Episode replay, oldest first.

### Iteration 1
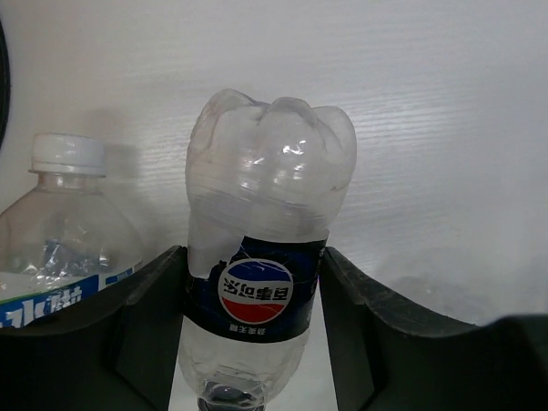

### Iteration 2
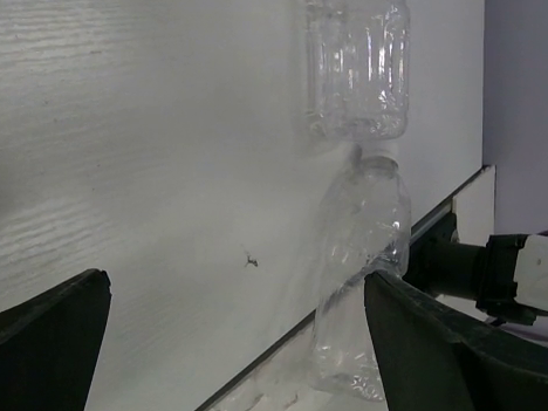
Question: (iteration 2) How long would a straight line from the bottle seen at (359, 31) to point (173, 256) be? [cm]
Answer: 19.8 cm

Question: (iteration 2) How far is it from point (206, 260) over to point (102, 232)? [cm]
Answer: 7.4 cm

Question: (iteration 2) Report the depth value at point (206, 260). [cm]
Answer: 27.5 cm

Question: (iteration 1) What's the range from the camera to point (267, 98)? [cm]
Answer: 20.5 cm

